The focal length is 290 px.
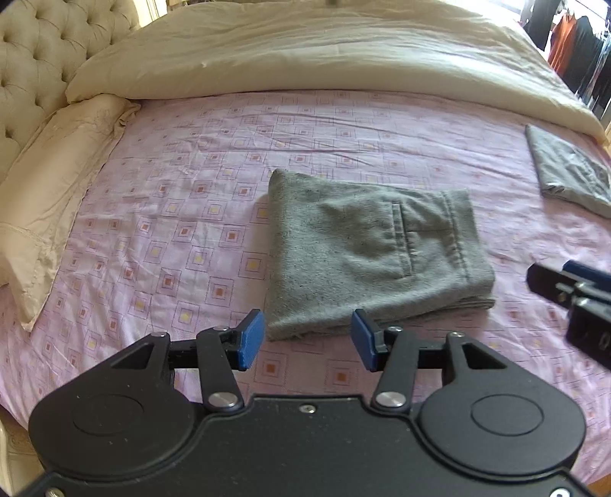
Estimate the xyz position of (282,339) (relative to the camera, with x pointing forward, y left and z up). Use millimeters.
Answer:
(314, 30, -104)

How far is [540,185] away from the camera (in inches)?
16.93

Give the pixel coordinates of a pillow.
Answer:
(50, 191)

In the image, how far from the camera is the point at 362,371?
297 mm

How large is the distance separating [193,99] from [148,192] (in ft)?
1.112

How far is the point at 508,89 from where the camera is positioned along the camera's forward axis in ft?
1.767

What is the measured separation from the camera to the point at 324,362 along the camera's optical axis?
30.2 cm

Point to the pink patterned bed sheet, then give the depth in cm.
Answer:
(172, 214), 43.5 cm

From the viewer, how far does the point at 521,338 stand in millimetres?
297

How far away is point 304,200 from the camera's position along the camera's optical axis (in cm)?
38.6

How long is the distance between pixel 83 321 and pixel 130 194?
10.28 inches

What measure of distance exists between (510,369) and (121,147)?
0.788m

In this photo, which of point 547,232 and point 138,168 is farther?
point 138,168

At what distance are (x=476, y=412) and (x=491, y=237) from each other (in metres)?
0.421

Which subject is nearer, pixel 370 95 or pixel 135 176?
pixel 135 176

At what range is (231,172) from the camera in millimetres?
476

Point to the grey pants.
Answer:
(367, 249)

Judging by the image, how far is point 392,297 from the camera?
0.991 feet

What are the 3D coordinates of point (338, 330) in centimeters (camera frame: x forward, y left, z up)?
(31.0, -3.5, -9.3)

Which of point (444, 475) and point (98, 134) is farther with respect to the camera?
point (98, 134)
